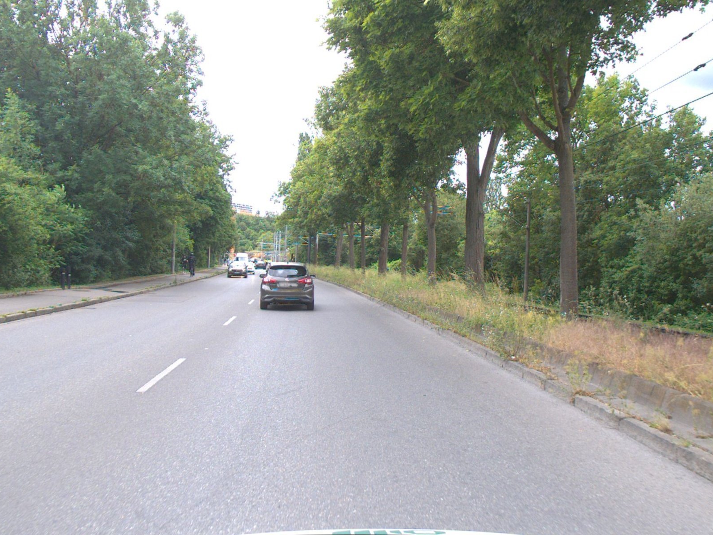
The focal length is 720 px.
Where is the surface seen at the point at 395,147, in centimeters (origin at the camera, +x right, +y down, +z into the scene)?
(120, -352, 2211)

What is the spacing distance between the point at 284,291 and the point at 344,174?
5.46m

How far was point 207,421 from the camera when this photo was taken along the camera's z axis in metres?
6.83

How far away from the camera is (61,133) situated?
112 feet

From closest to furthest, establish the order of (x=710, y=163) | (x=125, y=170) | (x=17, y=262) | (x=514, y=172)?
(x=17, y=262), (x=125, y=170), (x=710, y=163), (x=514, y=172)

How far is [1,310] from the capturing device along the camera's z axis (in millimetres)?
17838

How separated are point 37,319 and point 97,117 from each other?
18447 mm

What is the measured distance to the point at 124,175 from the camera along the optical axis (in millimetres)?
36871

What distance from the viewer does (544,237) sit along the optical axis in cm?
5179

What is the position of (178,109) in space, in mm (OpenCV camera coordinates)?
(-10287, -8720, 41483)

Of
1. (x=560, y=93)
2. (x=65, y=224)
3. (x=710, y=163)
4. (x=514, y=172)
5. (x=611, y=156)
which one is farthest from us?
(x=514, y=172)

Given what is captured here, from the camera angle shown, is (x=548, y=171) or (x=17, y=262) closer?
(x=17, y=262)

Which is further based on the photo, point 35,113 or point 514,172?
point 514,172

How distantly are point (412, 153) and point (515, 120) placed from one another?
182 inches

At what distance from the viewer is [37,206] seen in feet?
86.0

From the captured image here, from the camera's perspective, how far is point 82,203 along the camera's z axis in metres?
34.3

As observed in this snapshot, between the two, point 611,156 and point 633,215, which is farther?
point 611,156

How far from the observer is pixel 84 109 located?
118ft

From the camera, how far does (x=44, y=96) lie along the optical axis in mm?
36837

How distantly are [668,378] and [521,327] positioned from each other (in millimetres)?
3884

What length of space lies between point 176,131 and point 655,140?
88.5 ft

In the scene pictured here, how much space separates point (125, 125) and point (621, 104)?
101 ft

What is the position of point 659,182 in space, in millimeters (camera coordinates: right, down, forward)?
(18268, -4917, 43513)
